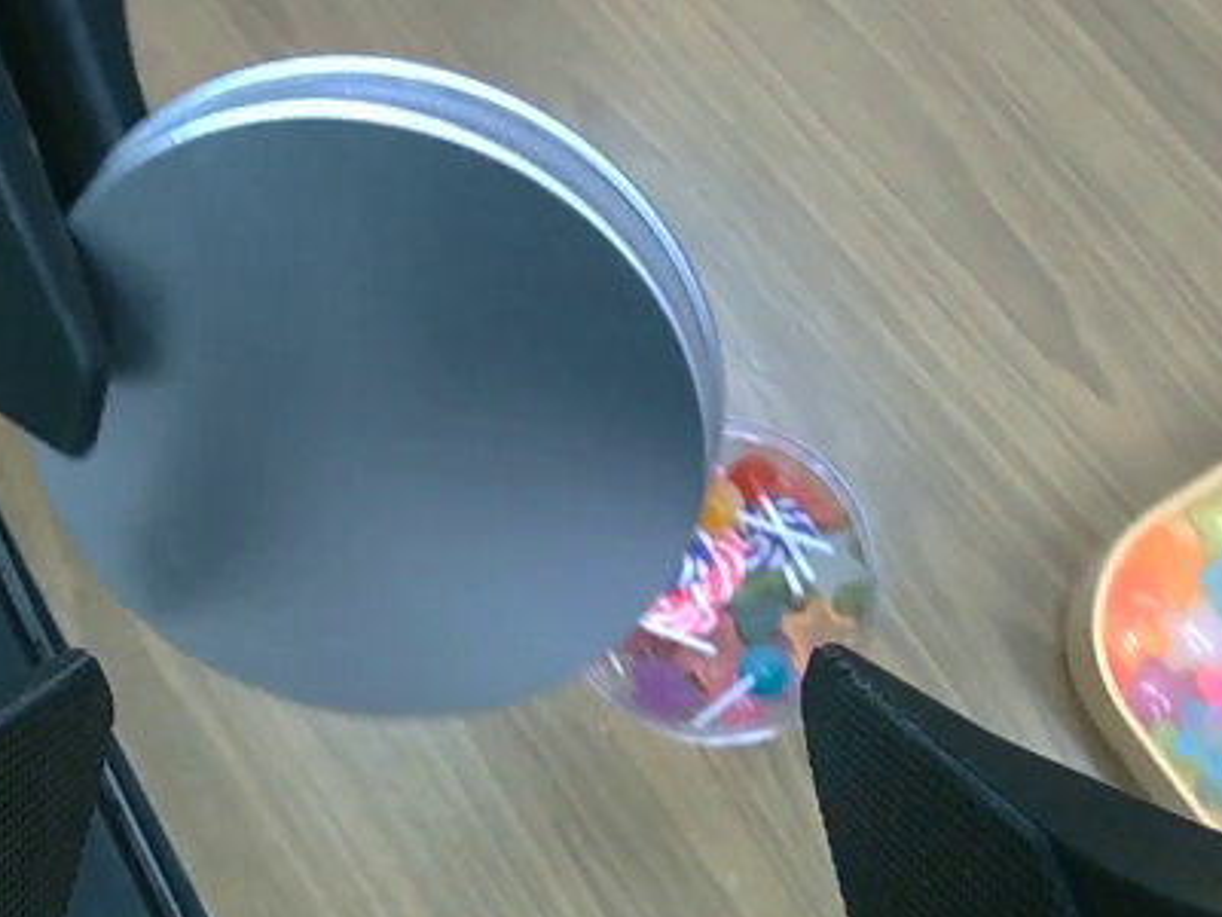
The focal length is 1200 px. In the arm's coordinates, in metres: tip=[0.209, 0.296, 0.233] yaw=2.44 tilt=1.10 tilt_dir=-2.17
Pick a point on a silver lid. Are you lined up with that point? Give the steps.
Silver lid: pixel (398, 466)
Spot straight below the gripper: (465, 681)
Offset right in the image ≈ -0.002 m
Offset up in the image ≈ 0.023 m
Image right, in the arm's axes = (cos(yaw), sin(yaw)) = (cos(2.44), sin(2.44)) = (-0.764, 0.645)
Image up, in the arm's axes = (-sin(yaw), cos(yaw)) = (-0.645, -0.764)
Move = offset right × image right + offset up × image up = -0.002 × (-0.764, 0.645) + 0.023 × (-0.645, -0.764) = (-0.013, -0.019) m
New position = tip + move = (0.209, 0.296) + (-0.013, -0.019) = (0.196, 0.277) m
Distance to move = √((-0.013)² + (-0.019)²) = 0.023 m
Lined up (within 0.02 m)? 0.023 ≥ 0.02, so no
